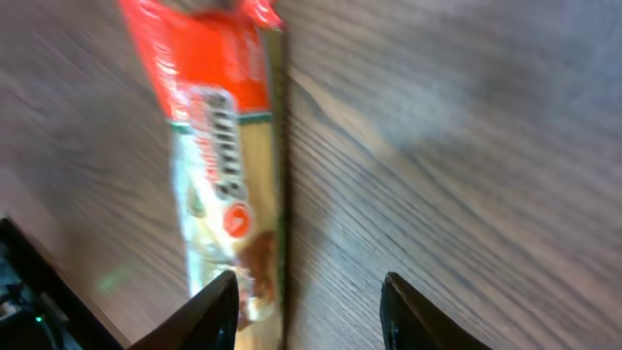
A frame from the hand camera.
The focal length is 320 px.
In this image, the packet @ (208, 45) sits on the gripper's left.
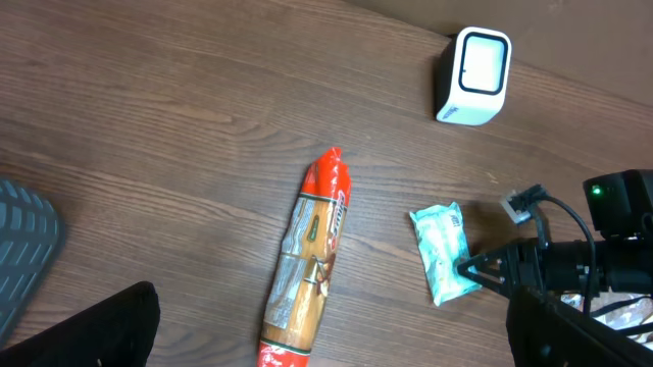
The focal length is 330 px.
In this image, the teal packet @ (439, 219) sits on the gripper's right.
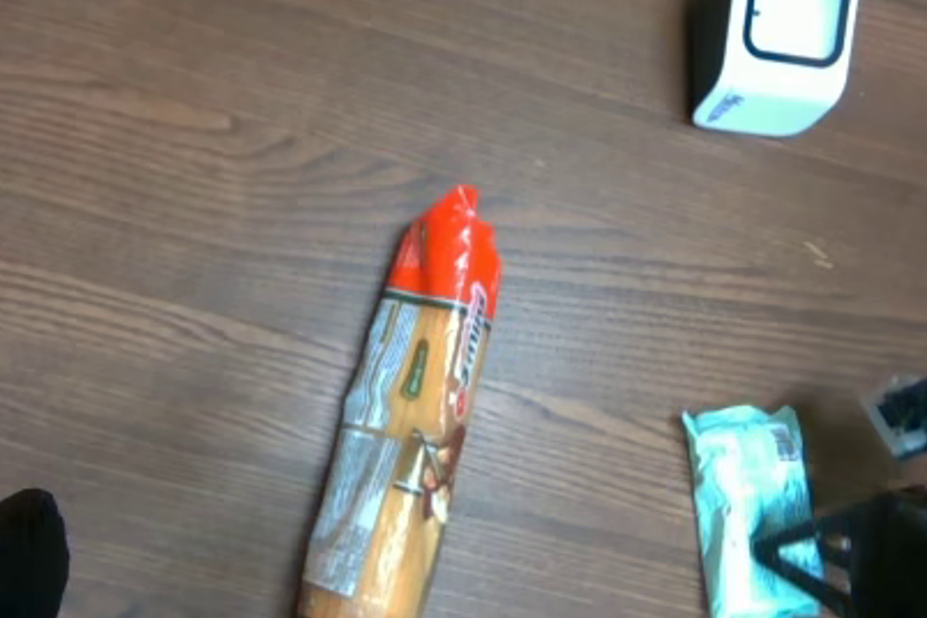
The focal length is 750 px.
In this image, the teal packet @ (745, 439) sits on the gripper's right.
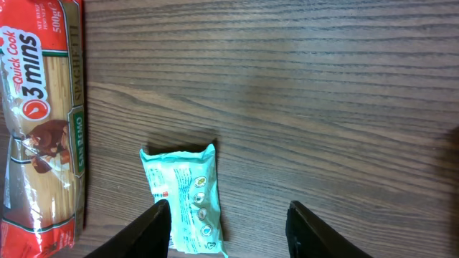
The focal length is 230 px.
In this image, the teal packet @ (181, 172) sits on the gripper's left.
